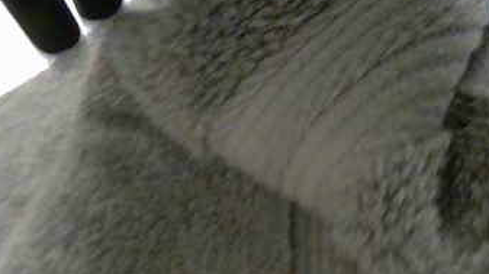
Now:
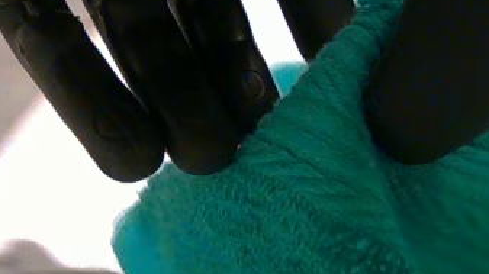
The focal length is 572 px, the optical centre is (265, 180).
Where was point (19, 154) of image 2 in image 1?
out of view
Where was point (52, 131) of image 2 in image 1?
out of view
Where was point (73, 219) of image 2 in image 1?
out of view
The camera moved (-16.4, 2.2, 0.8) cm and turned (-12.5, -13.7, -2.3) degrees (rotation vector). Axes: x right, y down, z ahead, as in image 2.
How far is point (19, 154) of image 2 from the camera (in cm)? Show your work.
In image 1: out of view, so can't triangulate
Estimated depth ≈ 50.4 cm
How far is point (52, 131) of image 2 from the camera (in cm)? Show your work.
In image 1: out of view, so can't triangulate
Estimated depth ≈ 48.7 cm
